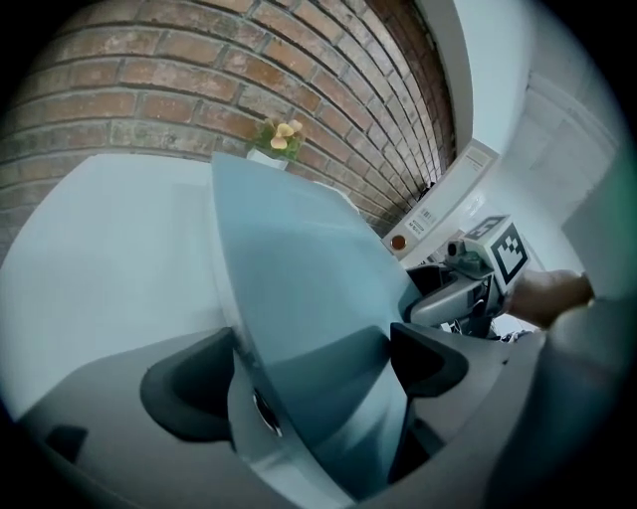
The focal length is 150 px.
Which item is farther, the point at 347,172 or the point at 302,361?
the point at 347,172

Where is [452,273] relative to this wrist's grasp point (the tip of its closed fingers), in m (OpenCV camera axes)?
(0.173, -0.028, 0.046)

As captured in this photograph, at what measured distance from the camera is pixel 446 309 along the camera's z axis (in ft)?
0.372

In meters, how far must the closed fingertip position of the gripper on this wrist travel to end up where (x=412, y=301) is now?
0.087

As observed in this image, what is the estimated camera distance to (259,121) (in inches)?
9.82

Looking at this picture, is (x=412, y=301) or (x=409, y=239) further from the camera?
(x=409, y=239)

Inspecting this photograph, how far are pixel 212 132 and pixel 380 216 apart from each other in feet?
2.937

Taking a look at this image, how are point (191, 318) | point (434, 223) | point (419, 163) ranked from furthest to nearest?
point (419, 163), point (434, 223), point (191, 318)

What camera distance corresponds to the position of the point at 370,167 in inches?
20.23

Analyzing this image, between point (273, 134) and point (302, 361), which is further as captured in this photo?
point (273, 134)

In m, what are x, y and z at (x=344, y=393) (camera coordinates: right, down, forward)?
(0.016, 0.075, 0.063)

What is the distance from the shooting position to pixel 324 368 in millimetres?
66

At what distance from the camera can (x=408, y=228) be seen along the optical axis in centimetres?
24.3

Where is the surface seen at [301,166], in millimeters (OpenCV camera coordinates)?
(-38, -252, 389)

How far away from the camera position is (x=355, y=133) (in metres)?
0.374

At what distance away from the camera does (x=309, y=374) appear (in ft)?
0.201

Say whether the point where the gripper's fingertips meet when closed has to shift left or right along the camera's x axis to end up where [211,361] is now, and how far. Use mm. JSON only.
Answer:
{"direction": "left", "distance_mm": 56}

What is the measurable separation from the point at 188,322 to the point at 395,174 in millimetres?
835

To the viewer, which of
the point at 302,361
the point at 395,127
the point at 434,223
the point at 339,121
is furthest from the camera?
the point at 395,127

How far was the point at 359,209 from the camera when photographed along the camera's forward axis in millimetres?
700

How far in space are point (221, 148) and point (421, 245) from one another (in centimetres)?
44.8

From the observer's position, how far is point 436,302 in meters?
0.115

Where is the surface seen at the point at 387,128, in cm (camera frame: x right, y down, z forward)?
(25.2, -43.6, 39.6)

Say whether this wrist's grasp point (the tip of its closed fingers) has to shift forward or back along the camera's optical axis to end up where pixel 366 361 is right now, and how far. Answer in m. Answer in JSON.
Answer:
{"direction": "back", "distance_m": 0.031}

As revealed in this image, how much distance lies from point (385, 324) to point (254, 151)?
0.347 metres

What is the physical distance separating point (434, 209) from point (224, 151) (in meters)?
0.431

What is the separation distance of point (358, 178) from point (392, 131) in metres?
0.219
